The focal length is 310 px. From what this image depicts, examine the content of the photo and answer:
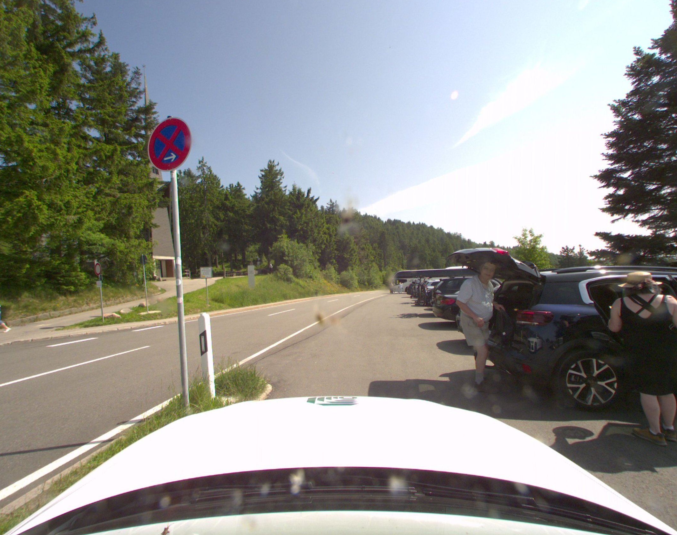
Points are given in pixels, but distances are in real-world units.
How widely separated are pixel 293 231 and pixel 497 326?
52755 mm

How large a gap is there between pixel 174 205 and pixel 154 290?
93.1 feet

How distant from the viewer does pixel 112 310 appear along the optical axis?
1792cm

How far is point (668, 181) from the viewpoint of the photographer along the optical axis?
10825mm

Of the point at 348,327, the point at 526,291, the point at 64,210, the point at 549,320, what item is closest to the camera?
the point at 549,320

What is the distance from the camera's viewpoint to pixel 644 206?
37.6 feet

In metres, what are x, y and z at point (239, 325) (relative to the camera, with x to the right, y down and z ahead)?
(-3.87, 2.22, 11.70)

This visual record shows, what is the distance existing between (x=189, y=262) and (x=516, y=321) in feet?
231

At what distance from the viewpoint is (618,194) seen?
1265 cm

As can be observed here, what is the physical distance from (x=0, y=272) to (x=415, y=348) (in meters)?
21.9

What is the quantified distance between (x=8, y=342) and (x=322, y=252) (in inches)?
2697

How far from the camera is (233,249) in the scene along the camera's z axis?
196ft

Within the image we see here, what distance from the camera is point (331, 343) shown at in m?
7.56

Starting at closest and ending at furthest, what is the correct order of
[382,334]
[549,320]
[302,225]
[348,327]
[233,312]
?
[549,320] < [382,334] < [348,327] < [233,312] < [302,225]

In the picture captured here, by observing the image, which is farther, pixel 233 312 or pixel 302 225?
pixel 302 225

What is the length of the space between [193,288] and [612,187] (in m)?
30.4

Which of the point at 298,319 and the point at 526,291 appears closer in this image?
the point at 526,291

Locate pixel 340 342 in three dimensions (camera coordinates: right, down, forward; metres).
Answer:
(0.02, 1.84, 7.59)

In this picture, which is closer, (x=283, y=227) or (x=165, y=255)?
(x=165, y=255)

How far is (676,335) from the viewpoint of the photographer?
2.98 m

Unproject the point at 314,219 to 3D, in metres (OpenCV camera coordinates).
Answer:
(-4.49, -8.44, 55.73)

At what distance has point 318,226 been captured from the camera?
54748 mm

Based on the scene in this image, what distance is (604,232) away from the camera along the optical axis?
13092 millimetres
